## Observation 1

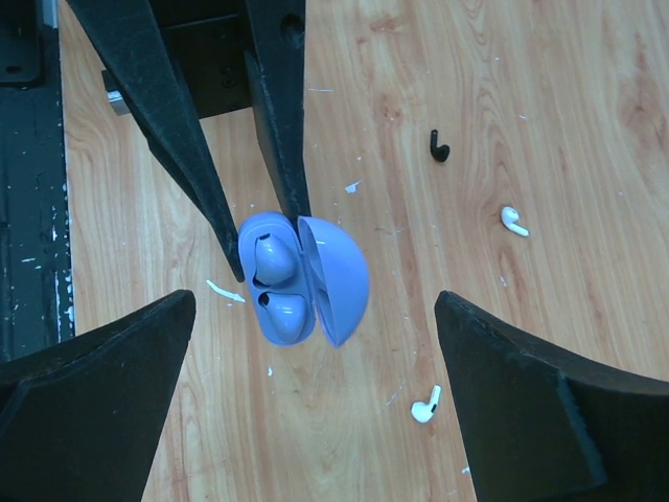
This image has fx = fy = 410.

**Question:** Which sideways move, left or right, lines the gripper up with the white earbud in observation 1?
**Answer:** Right

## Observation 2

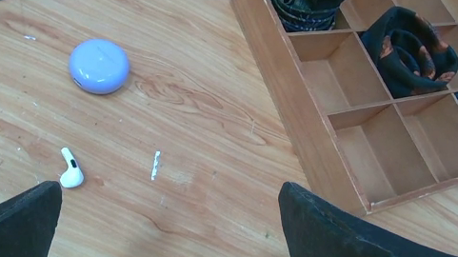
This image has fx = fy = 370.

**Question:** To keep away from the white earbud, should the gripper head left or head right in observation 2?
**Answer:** Right

